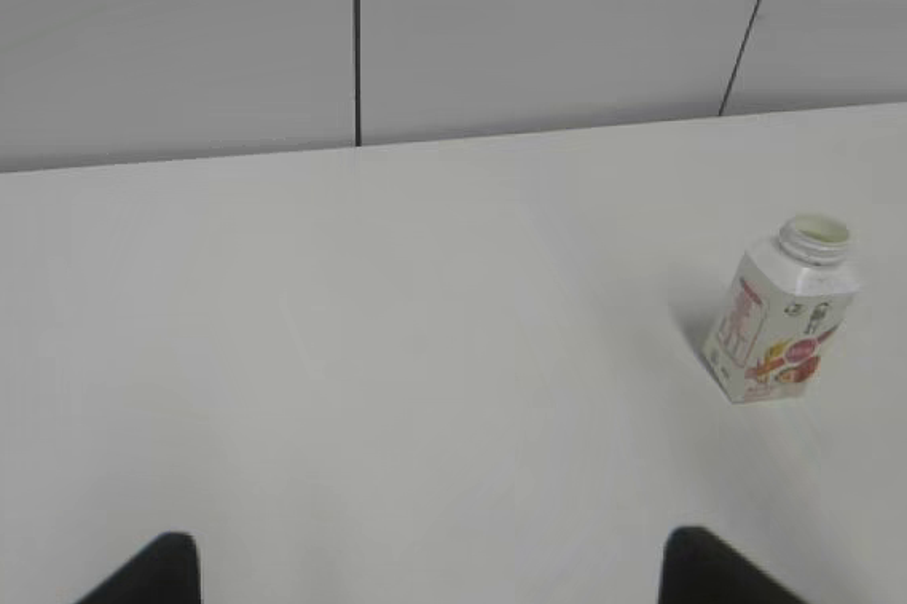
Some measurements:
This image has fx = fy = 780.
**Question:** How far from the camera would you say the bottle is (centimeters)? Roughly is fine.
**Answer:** Around 46 cm.

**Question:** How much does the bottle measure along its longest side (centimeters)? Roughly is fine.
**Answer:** Around 12 cm.

